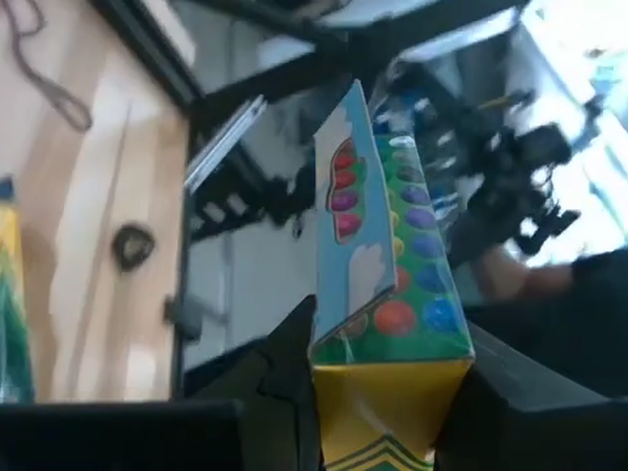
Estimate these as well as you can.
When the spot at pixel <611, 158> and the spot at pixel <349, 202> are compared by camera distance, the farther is the spot at pixel <611, 158>.
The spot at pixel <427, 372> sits 6.9 centimeters from the camera.
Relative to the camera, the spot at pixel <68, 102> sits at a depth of 36.8 centimeters.
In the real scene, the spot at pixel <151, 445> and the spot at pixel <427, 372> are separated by 4.7 centimeters, point to point.
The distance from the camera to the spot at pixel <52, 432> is 3.6 centimeters.
